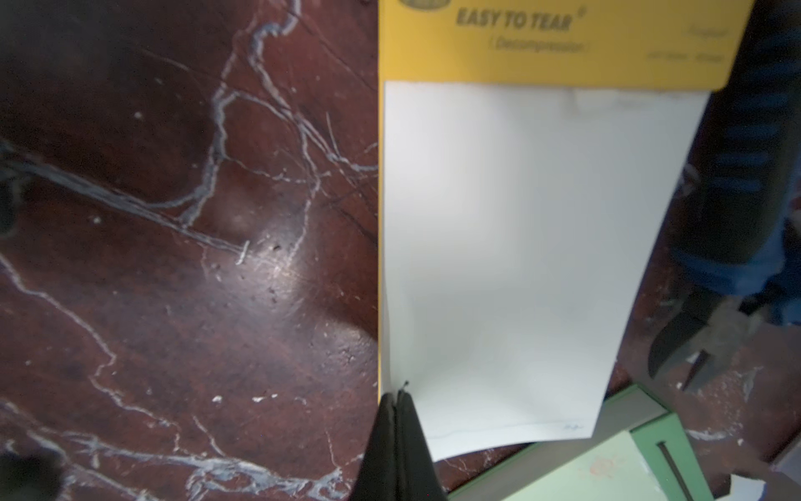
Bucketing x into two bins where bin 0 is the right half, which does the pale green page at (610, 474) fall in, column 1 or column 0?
column 0
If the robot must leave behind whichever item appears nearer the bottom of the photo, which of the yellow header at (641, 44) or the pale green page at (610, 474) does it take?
the yellow header
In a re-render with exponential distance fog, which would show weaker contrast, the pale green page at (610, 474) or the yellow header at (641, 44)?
the pale green page
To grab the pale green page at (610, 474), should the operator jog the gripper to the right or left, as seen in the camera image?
right
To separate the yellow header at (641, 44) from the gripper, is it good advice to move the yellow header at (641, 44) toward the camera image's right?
yes
